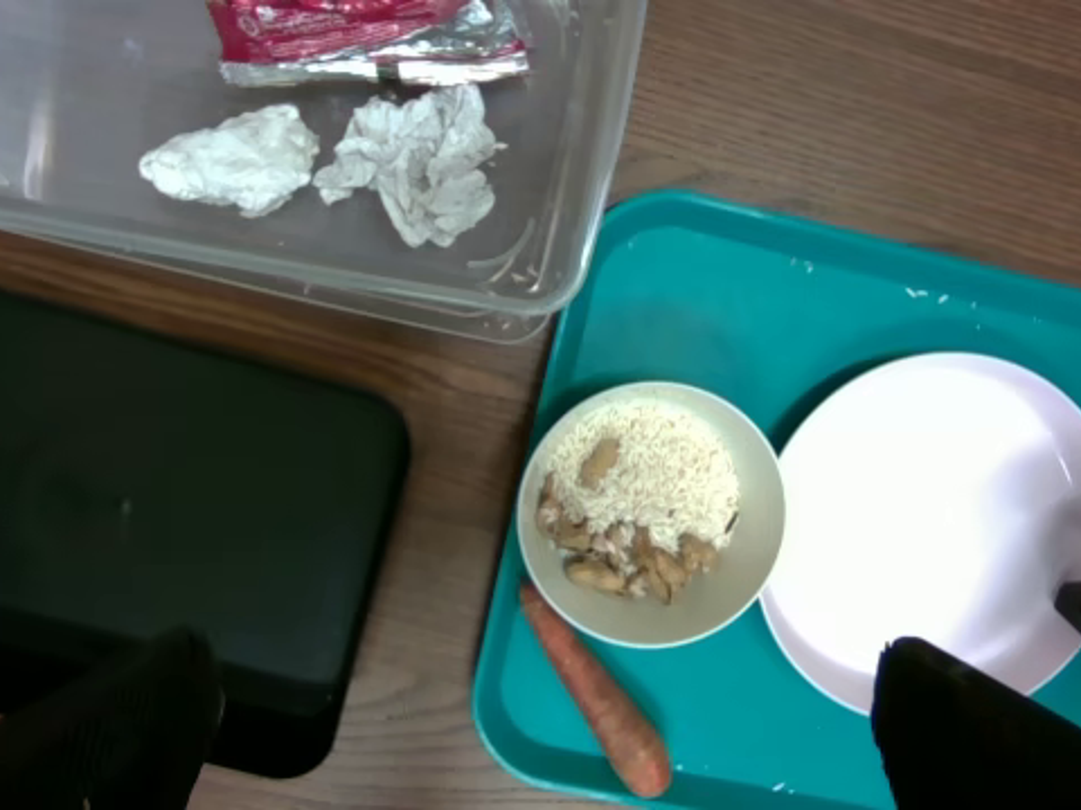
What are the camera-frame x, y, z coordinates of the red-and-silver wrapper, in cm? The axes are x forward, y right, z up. (30.7, -4.8, 15.3)
